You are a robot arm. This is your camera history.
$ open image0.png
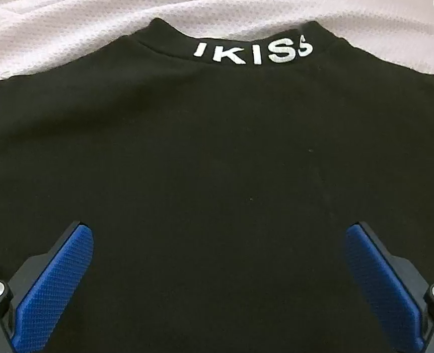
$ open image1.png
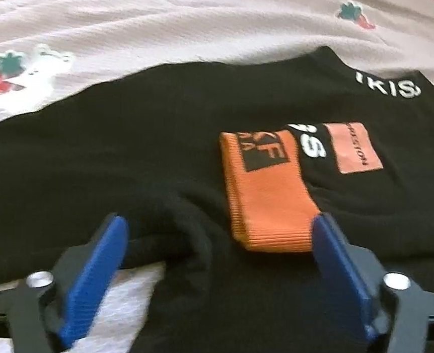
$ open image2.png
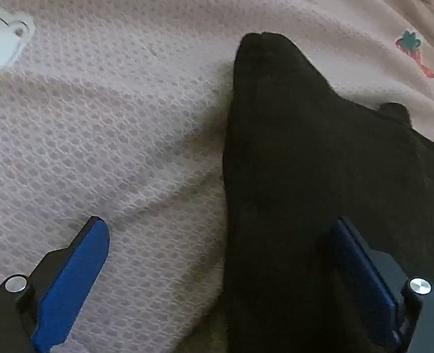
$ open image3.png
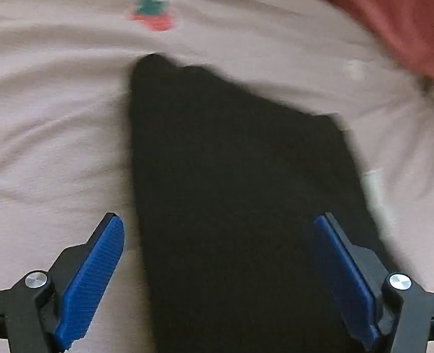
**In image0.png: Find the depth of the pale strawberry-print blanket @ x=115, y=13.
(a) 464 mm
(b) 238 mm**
b

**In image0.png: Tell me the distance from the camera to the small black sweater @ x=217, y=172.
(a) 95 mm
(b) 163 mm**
b

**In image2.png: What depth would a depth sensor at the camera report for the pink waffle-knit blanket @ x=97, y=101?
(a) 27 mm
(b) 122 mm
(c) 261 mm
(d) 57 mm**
b

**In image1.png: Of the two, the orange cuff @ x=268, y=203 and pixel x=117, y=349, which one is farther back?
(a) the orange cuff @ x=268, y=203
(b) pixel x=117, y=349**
a

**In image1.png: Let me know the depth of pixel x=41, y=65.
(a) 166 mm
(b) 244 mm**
b

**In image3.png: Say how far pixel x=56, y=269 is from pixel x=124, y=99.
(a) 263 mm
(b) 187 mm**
b

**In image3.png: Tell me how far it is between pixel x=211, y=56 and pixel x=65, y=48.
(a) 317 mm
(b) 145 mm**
b

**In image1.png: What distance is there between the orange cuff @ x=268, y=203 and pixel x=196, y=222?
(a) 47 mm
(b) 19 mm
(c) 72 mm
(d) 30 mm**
a

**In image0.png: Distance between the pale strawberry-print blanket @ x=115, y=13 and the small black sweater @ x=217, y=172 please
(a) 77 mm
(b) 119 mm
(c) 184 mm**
c

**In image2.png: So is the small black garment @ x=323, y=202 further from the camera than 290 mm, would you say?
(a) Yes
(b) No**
b

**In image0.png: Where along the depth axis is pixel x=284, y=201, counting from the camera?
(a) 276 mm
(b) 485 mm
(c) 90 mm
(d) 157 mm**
d

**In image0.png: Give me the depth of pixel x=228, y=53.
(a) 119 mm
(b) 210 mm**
b

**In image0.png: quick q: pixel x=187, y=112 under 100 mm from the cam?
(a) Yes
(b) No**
b

